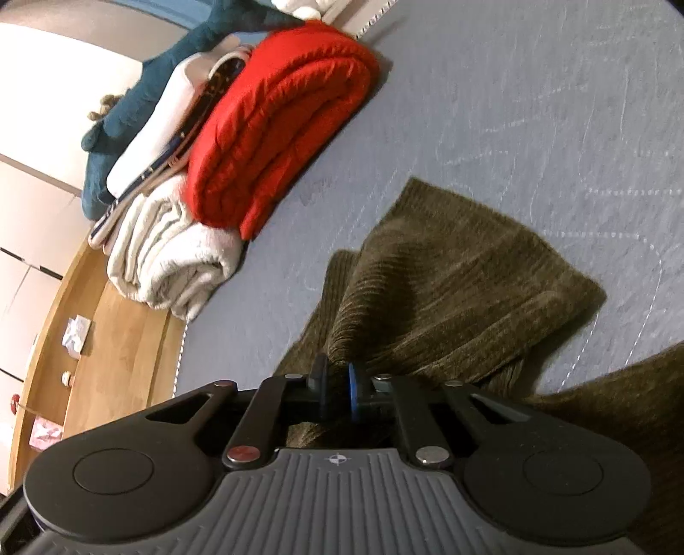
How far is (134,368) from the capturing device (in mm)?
1015

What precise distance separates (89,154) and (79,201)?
0.56 m

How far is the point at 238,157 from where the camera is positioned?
2.175 feet

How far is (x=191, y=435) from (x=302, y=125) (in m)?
0.70

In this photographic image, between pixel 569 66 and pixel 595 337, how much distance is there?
0.955ft

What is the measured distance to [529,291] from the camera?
171 mm

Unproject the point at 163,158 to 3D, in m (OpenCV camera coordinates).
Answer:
(-0.490, -0.363, 0.759)

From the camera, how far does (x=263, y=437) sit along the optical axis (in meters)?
0.06

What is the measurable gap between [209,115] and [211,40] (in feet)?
0.73

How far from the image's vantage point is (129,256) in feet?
3.17

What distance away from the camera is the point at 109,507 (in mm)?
34

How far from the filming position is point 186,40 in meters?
0.60

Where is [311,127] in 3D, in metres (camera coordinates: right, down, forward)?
(-0.057, -0.353, 0.647)

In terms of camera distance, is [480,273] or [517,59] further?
[517,59]

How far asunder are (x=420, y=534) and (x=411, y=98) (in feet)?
1.84

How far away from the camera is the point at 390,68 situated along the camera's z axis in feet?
1.89

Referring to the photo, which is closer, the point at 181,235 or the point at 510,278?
the point at 510,278

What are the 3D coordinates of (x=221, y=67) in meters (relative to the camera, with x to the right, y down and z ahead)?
(-0.285, -0.538, 0.616)

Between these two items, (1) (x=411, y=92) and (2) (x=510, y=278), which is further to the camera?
(1) (x=411, y=92)

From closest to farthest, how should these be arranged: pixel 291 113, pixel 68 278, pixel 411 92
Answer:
pixel 411 92 → pixel 291 113 → pixel 68 278

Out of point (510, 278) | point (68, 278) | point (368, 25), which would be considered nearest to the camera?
point (510, 278)

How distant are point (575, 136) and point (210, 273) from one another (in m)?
0.97

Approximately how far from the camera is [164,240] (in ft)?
2.95
